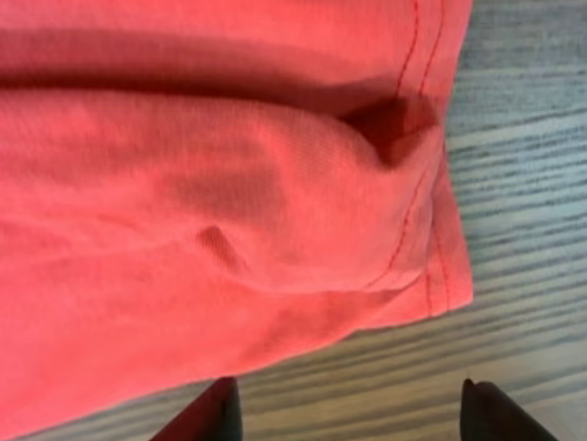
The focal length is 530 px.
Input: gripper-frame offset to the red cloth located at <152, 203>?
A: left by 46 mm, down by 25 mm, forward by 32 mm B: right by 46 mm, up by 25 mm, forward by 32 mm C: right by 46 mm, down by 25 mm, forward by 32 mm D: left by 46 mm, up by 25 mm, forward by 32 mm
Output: D: left by 46 mm, up by 25 mm, forward by 32 mm
